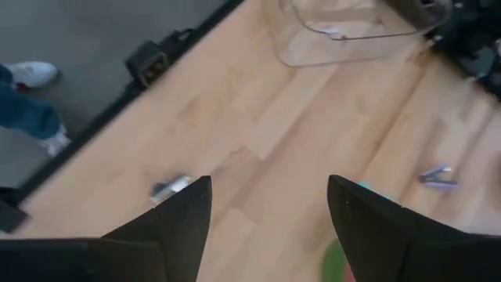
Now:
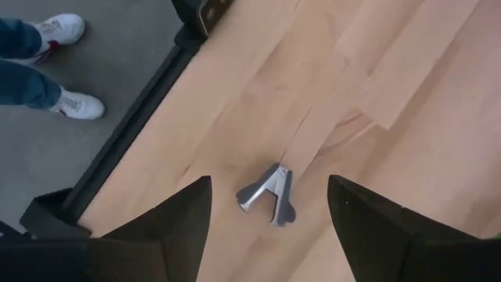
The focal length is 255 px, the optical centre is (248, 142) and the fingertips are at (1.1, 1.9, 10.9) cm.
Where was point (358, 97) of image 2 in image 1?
[244, 136]
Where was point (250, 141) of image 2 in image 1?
[168, 157]
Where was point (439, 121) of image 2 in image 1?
[297, 157]
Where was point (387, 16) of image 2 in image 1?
[266, 89]
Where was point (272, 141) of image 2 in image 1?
[183, 159]
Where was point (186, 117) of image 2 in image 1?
[124, 137]
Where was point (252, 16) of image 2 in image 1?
[179, 80]
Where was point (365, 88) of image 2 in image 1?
[250, 131]
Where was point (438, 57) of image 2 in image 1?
[297, 117]
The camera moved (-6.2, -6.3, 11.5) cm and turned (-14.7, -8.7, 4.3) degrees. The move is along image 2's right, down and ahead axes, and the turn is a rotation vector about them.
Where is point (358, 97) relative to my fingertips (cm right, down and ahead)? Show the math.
Same point in image 1: (244, 136)
Lens distortion: small
With the camera's turn undone = (244, 136) rotated by (14.7, 8.7, -4.3) degrees = (281, 67)
Parallax in x = 281 - 358 = -77 px
Pixels from centre = 281 - 248 = 33 px
Depth = (focal length * move right - pixels from centre * move ahead) / parallax = (255 * (-6.2) - 33 * 11.5) / (-77) = (-1581 - 379.5) / (-77) = -1960.5 / (-77) = 25.5 cm
Right of the camera = (x - centre x) * depth / focal length = (358 - 248) * 25.5 / 255 = 11.0 cm
Down from the camera = (y - centre y) * depth / focal length = (97 - 142) * 25.5 / 255 = -4.5 cm
Offset = (right, down, depth) - fingertips = (11.0, -4.5, 25.5) - (1.1, 1.9, 10.9) = (9.9, -6.4, 14.6) cm
Would the fingertips close on that exact spot? no
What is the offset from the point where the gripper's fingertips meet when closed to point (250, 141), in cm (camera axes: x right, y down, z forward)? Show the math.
Same point in image 1: (168, 157)
Lens distortion: small
With the camera's turn undone = (168, 157) rotated by (14.7, 8.7, -4.3) degrees = (207, 96)
Parallax in y = 96 - 141 = -45 px
Pixels from centre = 96 - 142 = -46 px
Depth = (focal length * move down - pixels from centre * move ahead) / parallax = (255 * (-6.3) - (-46) * 11.5) / (-45) = (-1606.5 - (-529)) / (-45) = -1077.5 / (-45) = 23.9 cm
Right of the camera = (x - centre x) * depth / focal length = (250 - 248) * 23.9 / 255 = 0.2 cm
Down from the camera = (y - centre y) * depth / focal length = (141 - 142) * 23.9 / 255 = -0.1 cm
Offset = (right, down, depth) - fingertips = (0.2, -0.1, 23.9) - (1.1, 1.9, 10.9) = (-0.9, -2.0, 13.0) cm
Would the fingertips close on that exact spot? no
